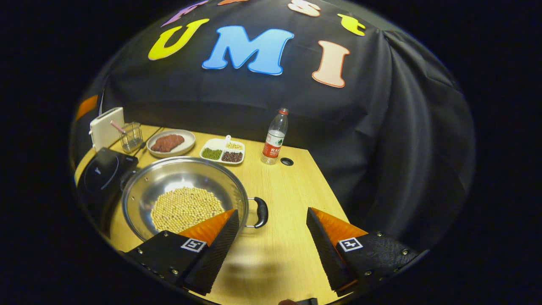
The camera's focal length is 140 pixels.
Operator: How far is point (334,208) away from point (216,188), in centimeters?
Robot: About 32.9 centimeters.
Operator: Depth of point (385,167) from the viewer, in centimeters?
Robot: About 45.8 centimeters.
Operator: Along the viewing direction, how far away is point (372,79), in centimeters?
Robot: About 46.3 centimeters.
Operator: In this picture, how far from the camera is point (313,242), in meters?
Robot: About 0.233 meters.
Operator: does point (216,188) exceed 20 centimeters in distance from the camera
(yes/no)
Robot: Yes.
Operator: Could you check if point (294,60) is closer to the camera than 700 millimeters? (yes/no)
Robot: Yes.
